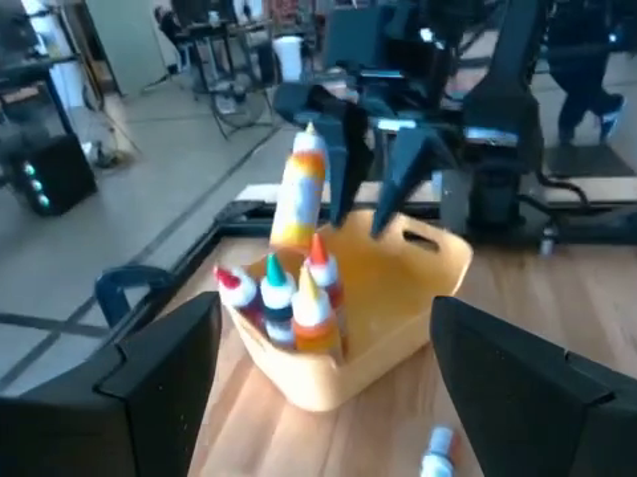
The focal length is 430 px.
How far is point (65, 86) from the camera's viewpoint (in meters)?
4.121

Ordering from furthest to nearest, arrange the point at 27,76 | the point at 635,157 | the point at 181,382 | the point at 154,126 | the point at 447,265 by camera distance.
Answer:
the point at 154,126 > the point at 27,76 > the point at 635,157 > the point at 447,265 > the point at 181,382

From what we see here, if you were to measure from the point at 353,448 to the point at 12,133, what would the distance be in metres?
3.916

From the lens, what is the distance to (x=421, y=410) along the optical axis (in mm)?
338

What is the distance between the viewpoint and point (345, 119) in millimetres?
304

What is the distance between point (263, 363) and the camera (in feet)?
1.160

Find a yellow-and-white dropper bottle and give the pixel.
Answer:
[300, 192]

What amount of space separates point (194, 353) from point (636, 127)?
3841 mm

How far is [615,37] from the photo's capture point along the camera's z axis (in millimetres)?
1345

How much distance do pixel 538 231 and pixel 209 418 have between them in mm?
404

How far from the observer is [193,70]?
5.344 metres

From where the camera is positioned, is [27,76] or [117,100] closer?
[27,76]

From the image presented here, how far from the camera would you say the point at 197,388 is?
0.281ft

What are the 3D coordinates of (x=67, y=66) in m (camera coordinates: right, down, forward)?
(-2.454, -1.676, 4.043)

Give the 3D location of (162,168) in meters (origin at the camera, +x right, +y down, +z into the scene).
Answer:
(-1.391, -0.620, 3.755)

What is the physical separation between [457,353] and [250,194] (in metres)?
0.656

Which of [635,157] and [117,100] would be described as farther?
[117,100]

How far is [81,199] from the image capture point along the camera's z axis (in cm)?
328.7
